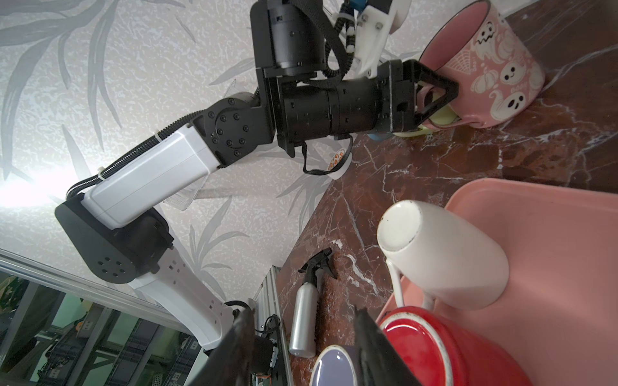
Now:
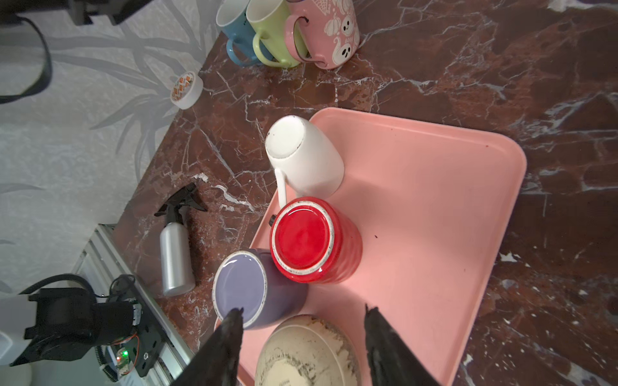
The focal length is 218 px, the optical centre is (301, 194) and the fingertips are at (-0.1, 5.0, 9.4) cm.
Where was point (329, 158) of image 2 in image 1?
[470, 255]
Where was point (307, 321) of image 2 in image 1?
out of view
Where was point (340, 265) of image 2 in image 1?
out of view
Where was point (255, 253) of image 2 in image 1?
[352, 356]
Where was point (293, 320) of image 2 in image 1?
out of view
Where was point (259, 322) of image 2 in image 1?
out of view
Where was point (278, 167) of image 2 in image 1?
[389, 259]
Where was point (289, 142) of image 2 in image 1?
[401, 233]
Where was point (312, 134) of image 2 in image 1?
[436, 224]
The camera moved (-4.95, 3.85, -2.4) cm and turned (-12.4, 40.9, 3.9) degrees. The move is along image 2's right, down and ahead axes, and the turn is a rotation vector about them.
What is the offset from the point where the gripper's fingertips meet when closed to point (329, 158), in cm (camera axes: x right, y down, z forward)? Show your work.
Match in image 1: (470, 255)
Lens distortion: small
With the camera's turn undone = (470, 255) rotated by (12.4, -40.9, -3.9) degrees = (288, 193)
Shift in x = 288 - 329 = -41 px
Pixels from centre = 288 - 301 = -13 px
Depth = (focal length × move right - pixels from centre × move ahead) / shift = (218 × (-4.95) - (-13) × (-2.4)) / (-41) = (-1079.1 - 31.2) / (-41) = -1110.3 / (-41) = 27.1 cm
Right of the camera ≈ 3.5 cm
Down from the camera ≈ -4.3 cm
Offset = (right, down, depth) - fingertips = (3.5, -4.3, 27.1) - (-0.1, 5.0, 9.4) = (3.6, -9.3, 17.7) cm
Between the fingers? no
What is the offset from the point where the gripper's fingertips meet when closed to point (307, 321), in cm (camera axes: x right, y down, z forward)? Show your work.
Match in image 1: out of view, so can't triangulate
Depth by eye ≈ 21.8 cm
Right of the camera ≈ 0.6 cm
Down from the camera ≈ 11.9 cm
Offset = (right, down, depth) - fingertips = (0.6, 11.9, 21.8) - (-0.1, 5.0, 9.4) = (0.7, 6.9, 12.4) cm
Between the fingers? no
